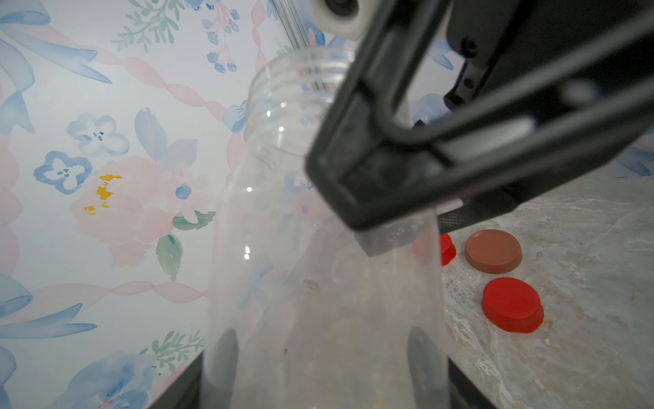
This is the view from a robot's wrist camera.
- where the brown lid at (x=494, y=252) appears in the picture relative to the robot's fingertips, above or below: Above
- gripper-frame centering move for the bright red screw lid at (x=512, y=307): Right 0.269 m; down 0.176 m
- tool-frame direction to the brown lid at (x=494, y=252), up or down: Down
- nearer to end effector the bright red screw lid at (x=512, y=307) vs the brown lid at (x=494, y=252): The bright red screw lid
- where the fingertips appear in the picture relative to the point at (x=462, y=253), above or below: Below
